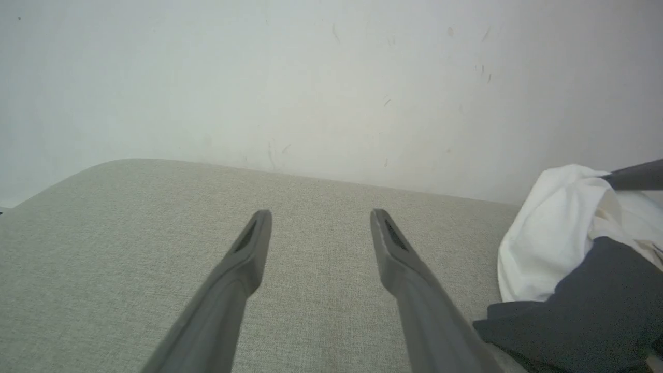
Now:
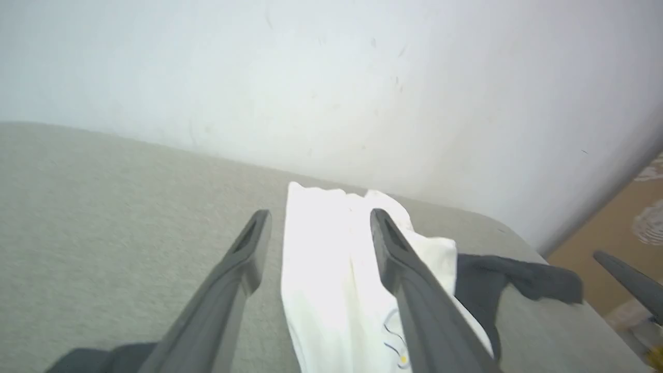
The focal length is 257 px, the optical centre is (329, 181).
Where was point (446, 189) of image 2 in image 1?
hidden
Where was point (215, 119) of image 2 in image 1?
[290, 140]
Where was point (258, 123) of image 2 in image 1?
[331, 138]
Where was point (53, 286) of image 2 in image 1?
[142, 302]
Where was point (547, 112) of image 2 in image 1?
out of view
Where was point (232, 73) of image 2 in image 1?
[303, 92]
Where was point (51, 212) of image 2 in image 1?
[148, 230]
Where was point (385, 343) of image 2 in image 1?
out of view
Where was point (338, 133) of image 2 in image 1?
[416, 139]
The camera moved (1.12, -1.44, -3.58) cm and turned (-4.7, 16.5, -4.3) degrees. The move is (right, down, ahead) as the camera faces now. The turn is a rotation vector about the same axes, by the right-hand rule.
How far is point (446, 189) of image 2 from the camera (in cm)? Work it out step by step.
In image 1: hidden, so can't triangulate
Depth ≈ 74.6 cm
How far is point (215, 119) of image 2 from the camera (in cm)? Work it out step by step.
In image 1: (290, 140)
Lens distortion: small
With the camera's turn undone = (290, 140) rotated by (4.7, -16.5, 4.3) degrees = (212, 107)
Shift in y = 107 - 119 = -12 px
Pixels from centre = 107 - 181 = -74 px
Depth = (focal length * move down - pixels from centre * move ahead) / shift = (257 * (-1.44) - (-74) * (-3.58)) / (-12) = (-370.08 - 264.92) / (-12) = -635 / (-12) = 52.9 cm
